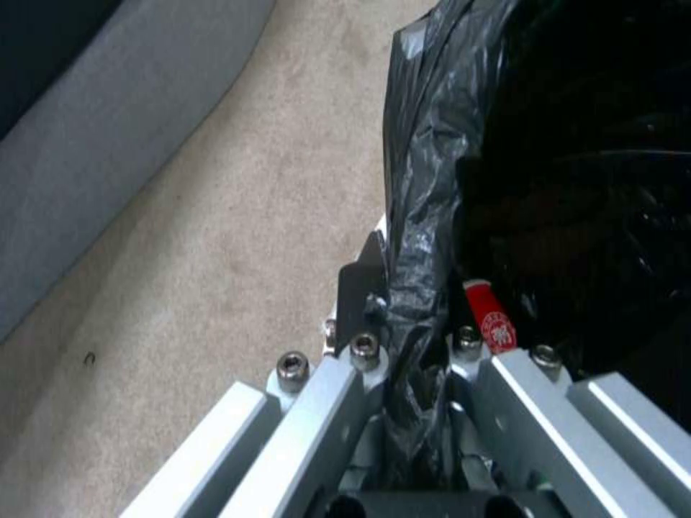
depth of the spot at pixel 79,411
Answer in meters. 0.480 meters
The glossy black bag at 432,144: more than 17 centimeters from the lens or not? no
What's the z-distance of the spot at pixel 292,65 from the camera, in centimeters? 67.7 centimeters
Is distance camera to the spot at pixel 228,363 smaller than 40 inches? yes
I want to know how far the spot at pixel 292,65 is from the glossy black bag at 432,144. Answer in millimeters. 634 millimeters
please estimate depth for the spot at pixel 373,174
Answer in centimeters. 54.5 centimeters
